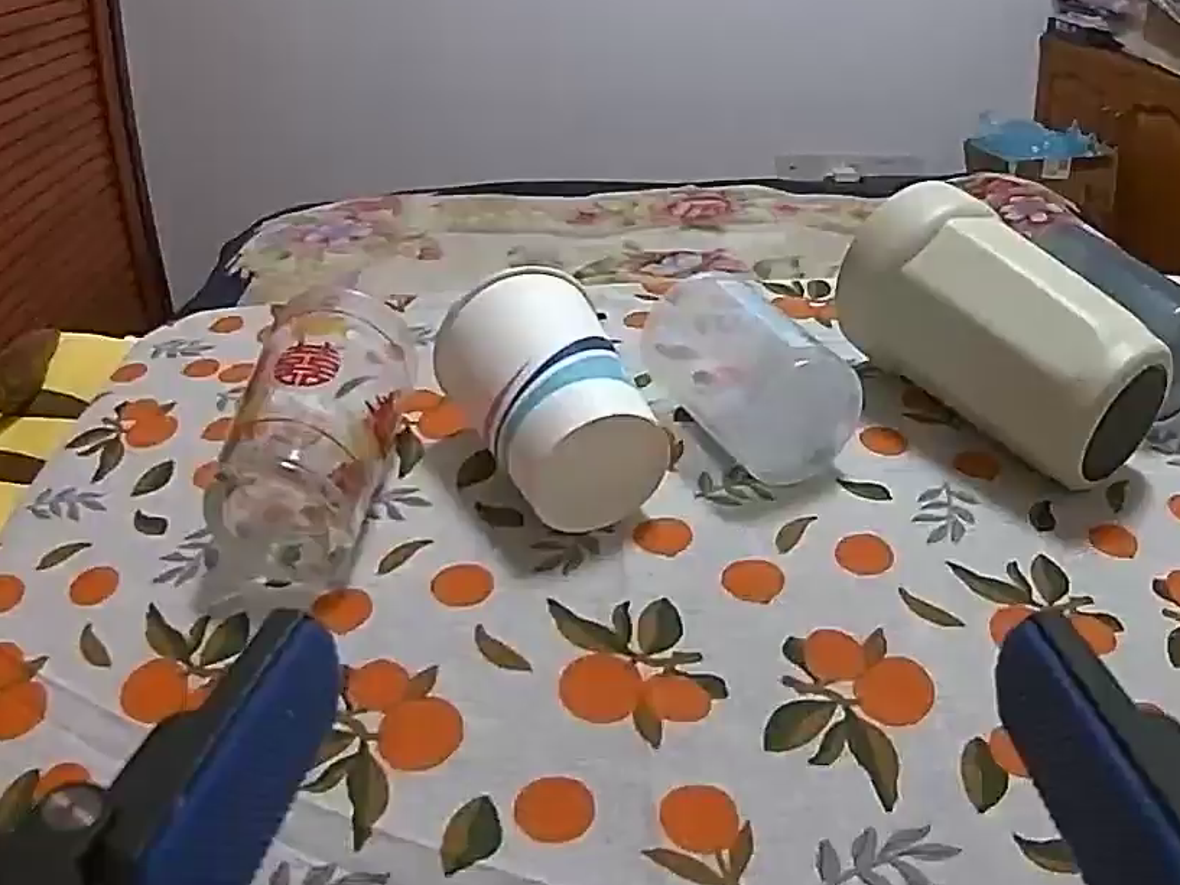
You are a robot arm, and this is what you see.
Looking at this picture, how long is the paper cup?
around 4.1 in
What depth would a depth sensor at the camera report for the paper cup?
around 11.9 in
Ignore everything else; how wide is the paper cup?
around 2.2 in
